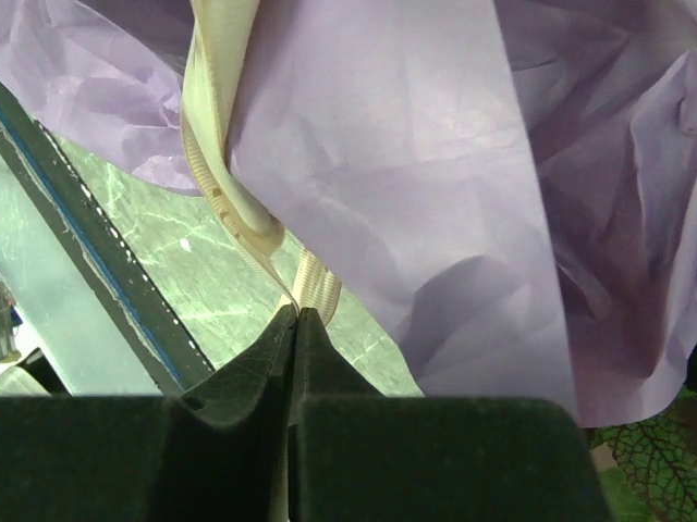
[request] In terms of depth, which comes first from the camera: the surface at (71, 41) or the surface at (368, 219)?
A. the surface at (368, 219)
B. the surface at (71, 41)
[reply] A
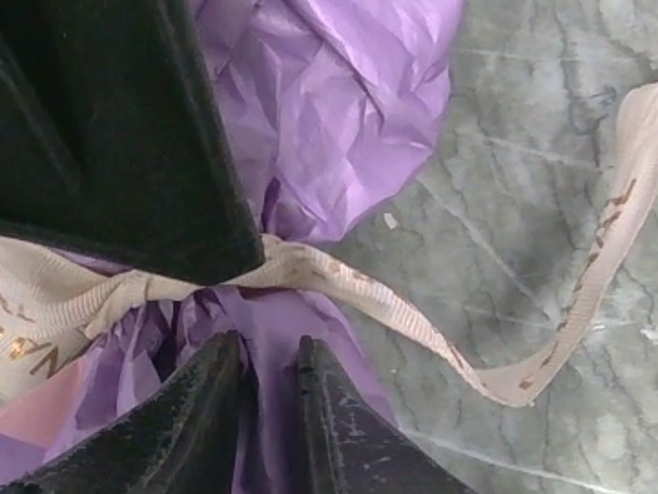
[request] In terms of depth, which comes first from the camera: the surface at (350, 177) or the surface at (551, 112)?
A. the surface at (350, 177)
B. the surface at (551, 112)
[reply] A
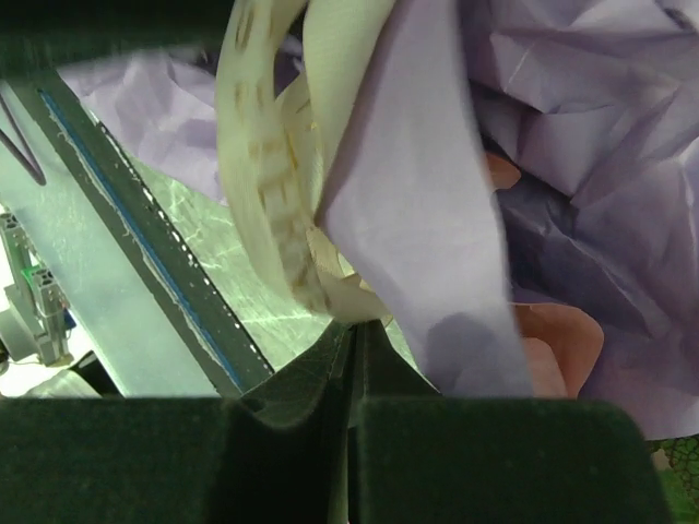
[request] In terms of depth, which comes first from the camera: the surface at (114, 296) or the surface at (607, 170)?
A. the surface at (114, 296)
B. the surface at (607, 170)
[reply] B
